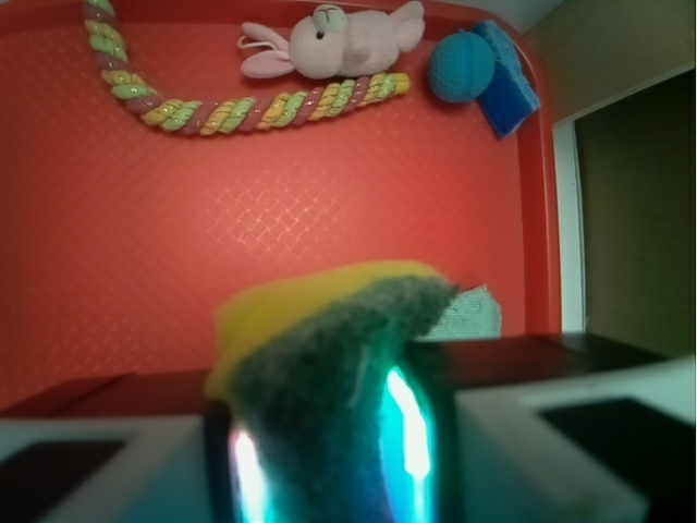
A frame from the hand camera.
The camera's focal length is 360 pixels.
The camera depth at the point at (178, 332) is 21.0 cm.
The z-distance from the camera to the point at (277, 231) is 22.1 cm.
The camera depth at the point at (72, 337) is 19.9 cm.
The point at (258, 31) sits 20.8 cm from the camera.
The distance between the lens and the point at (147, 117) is 19.4 cm.
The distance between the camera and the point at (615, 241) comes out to 24.7 cm.
